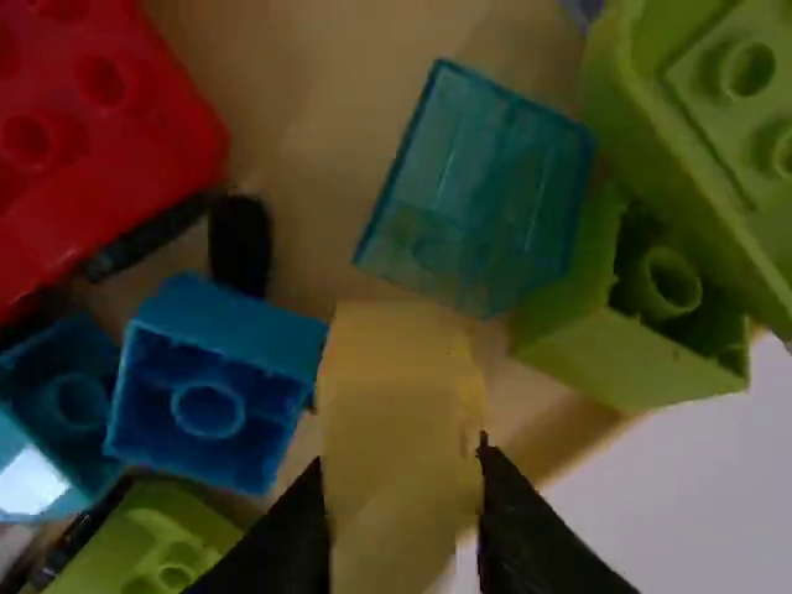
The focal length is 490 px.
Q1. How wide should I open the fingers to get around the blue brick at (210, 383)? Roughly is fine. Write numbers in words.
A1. Three centimetres.

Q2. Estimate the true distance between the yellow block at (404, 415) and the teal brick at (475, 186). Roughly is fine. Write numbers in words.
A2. Four centimetres.

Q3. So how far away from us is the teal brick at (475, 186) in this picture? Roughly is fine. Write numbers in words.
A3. Eight centimetres.

